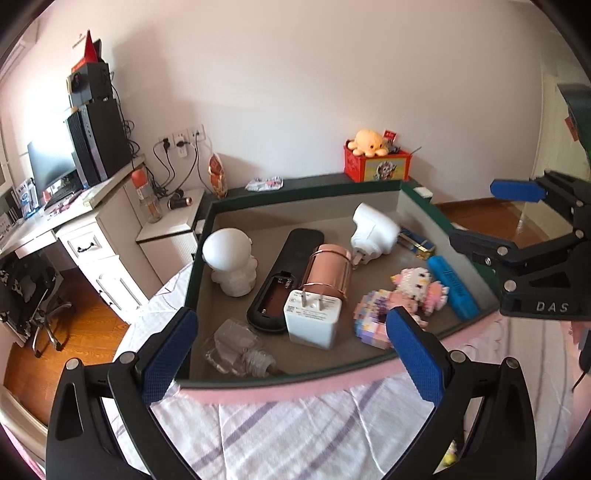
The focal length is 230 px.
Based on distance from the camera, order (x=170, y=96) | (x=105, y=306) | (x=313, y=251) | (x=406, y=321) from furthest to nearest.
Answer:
(x=105, y=306) > (x=170, y=96) > (x=313, y=251) > (x=406, y=321)

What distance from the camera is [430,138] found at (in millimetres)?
1180

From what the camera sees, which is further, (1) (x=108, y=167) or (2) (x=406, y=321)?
(1) (x=108, y=167)

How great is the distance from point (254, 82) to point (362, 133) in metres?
0.588

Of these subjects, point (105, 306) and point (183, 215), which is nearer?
point (183, 215)

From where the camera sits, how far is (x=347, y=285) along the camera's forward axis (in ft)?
0.621

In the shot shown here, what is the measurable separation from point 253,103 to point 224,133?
0.713 ft

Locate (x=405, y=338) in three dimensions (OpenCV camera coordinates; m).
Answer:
(0.051, 0.042, 0.085)

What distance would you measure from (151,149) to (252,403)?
125.2cm

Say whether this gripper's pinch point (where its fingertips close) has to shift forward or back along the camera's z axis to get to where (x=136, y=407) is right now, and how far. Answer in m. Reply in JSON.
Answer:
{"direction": "back", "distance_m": 0.091}

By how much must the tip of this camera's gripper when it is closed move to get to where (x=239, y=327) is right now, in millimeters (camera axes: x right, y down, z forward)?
(-43, 36, 48)

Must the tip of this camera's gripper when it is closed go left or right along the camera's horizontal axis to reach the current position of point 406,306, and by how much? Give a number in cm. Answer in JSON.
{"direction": "right", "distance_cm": 10.2}

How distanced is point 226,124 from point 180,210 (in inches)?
19.14

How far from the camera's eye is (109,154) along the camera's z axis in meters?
0.713

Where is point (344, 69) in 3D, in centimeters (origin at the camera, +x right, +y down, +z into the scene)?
(27.9, -89.7, 89.8)

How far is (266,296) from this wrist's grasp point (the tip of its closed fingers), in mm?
90

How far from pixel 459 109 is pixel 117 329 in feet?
8.618

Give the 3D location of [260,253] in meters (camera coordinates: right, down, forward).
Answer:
(-0.038, 0.013, 0.283)

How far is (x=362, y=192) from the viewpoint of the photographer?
0.308 metres

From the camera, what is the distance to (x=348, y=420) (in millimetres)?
128

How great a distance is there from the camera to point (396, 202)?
0.323 meters

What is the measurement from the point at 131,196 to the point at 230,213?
2.825ft

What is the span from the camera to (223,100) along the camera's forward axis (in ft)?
3.017

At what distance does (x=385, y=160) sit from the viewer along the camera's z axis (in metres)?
1.022

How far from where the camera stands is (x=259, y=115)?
1.002m

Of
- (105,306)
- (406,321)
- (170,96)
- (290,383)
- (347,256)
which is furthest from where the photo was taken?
(105,306)

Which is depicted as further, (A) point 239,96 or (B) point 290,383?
(A) point 239,96
